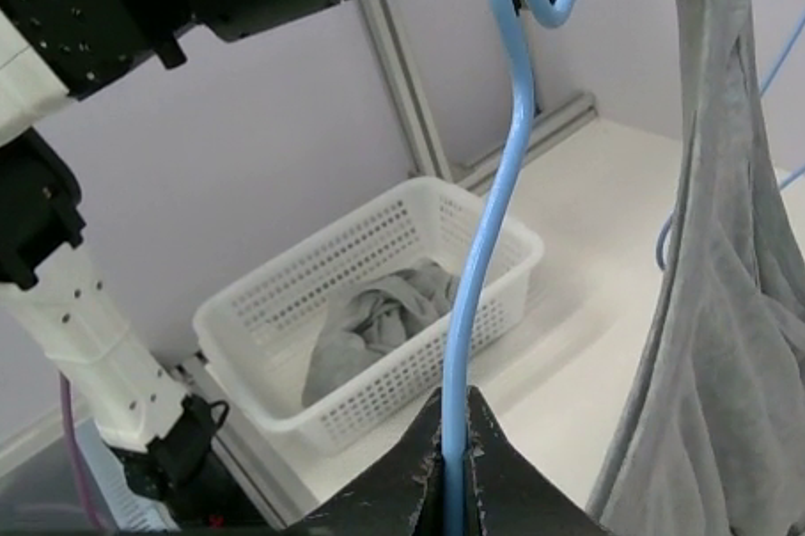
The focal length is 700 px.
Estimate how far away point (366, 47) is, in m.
0.955
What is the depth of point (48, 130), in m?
0.748
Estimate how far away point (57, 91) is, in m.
0.307
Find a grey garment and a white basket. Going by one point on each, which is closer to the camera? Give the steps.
Grey garment: at (375, 316), depth ~ 76.6 cm
White basket: at (256, 331), depth ~ 84.3 cm
Comparison: 76.6 < 84.3
Answer: grey garment
